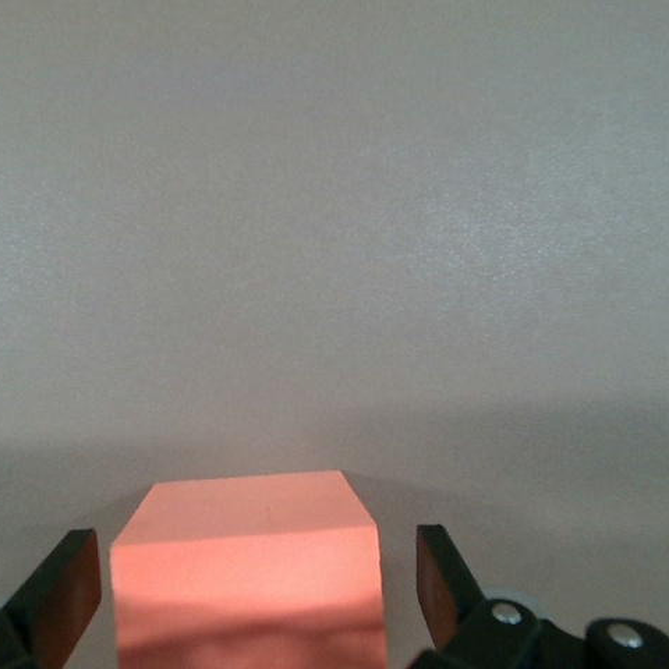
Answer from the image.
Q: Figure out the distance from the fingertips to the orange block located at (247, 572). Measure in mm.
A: 44
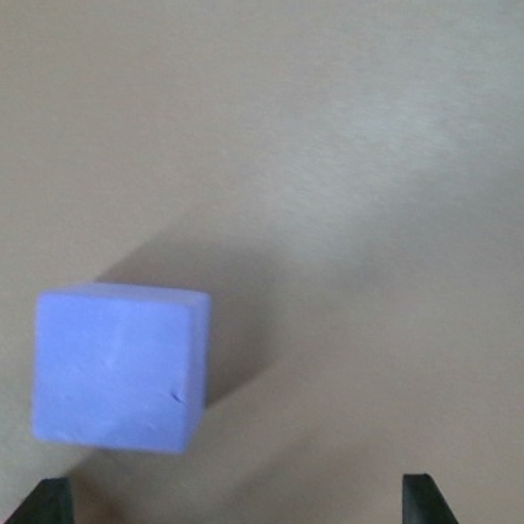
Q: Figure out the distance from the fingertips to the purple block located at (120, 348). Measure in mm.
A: 75
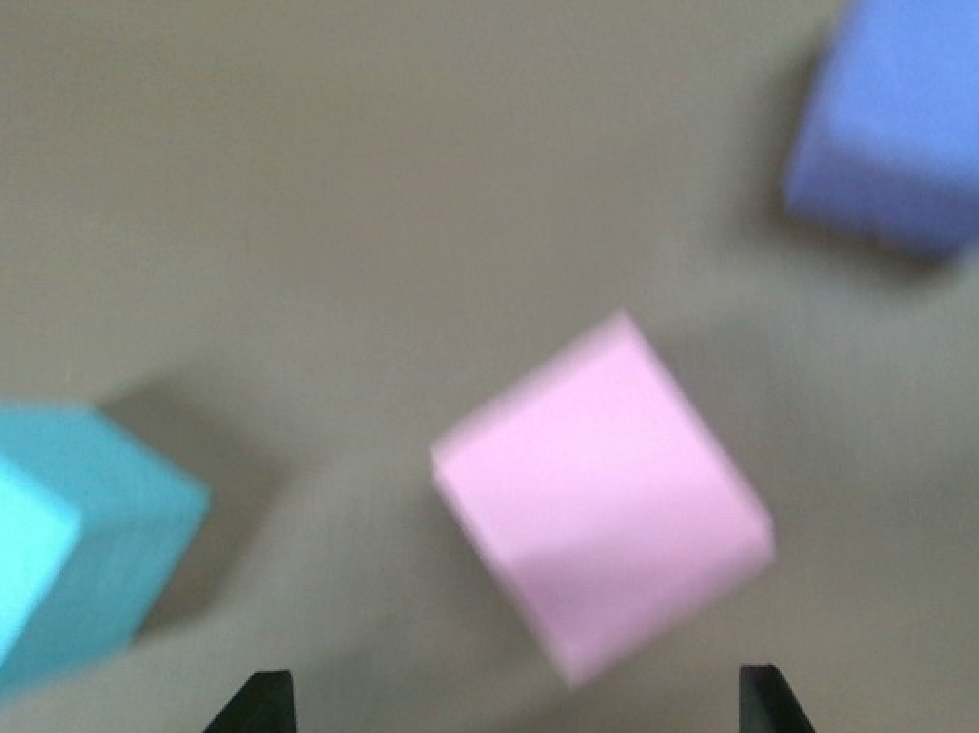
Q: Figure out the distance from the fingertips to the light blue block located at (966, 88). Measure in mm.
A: 166
